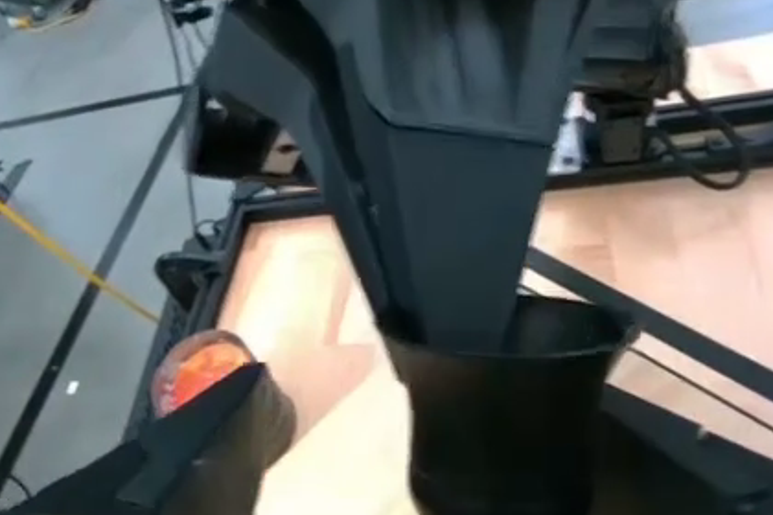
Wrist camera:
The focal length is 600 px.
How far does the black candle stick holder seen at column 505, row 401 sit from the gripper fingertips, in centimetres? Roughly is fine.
Roughly 4 centimetres
